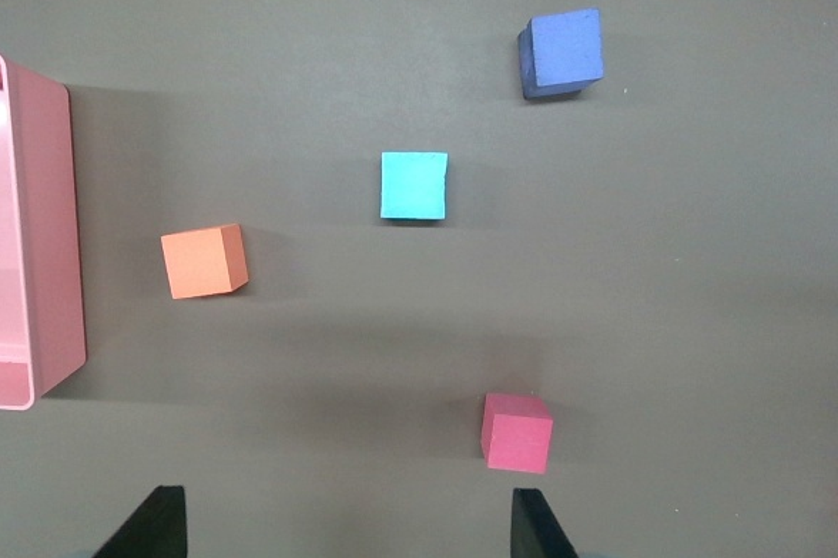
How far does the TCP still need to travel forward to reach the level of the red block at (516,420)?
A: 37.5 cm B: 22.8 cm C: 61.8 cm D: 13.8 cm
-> A
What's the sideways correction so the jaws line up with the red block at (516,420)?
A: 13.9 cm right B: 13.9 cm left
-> A
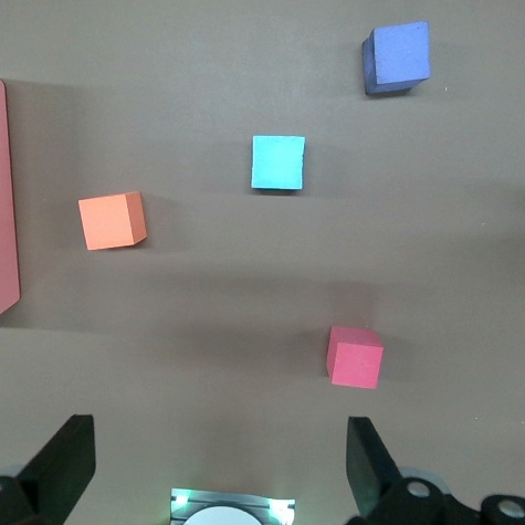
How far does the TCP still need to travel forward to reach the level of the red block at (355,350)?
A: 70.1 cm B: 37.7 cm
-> B
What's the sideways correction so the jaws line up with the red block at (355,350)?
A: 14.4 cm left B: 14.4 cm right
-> B
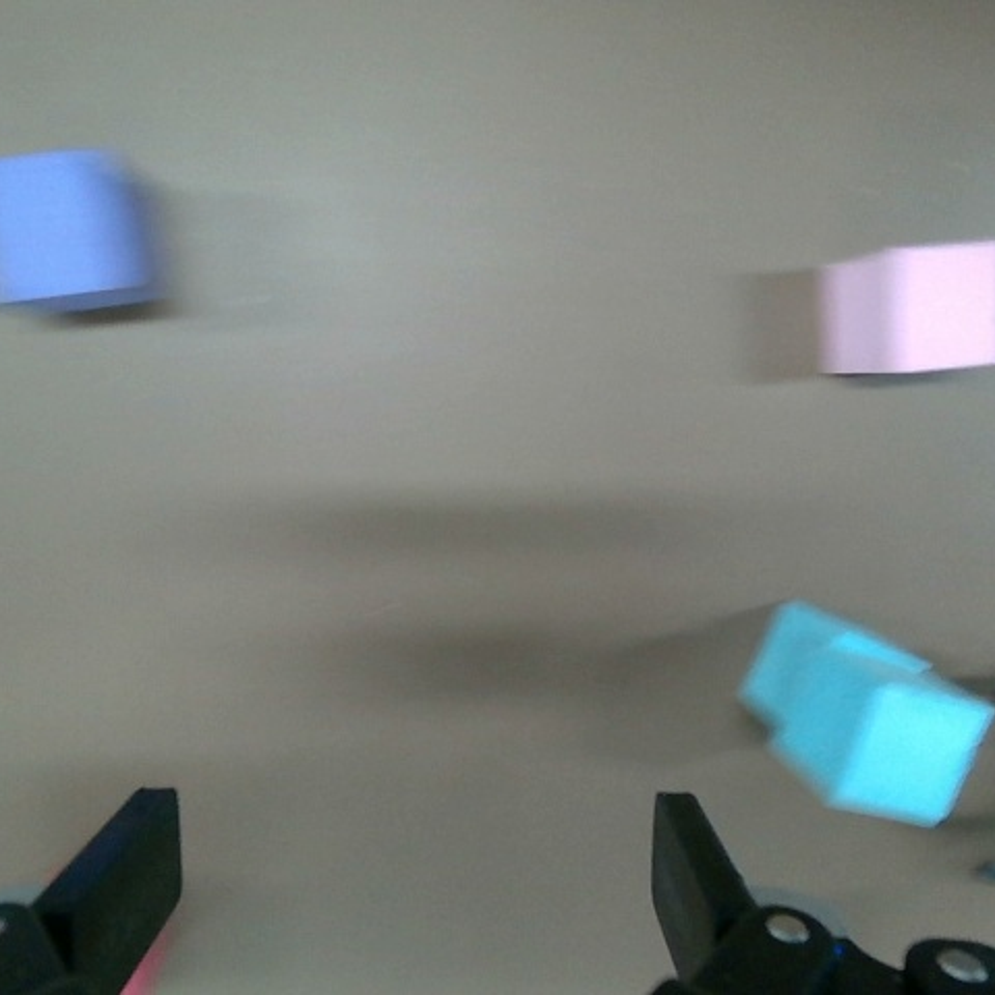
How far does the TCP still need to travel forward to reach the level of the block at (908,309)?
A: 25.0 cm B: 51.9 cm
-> A
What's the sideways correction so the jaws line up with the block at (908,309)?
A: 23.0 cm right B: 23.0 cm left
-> A
